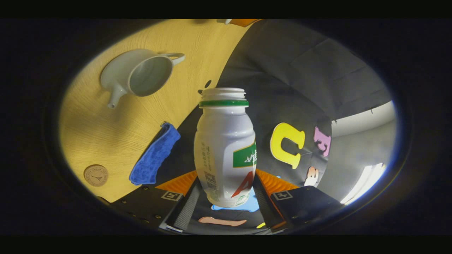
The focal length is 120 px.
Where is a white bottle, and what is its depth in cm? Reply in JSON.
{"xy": [225, 136], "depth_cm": 8.2}
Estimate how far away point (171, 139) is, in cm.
31.8
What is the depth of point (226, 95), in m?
0.08
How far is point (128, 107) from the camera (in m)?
0.14
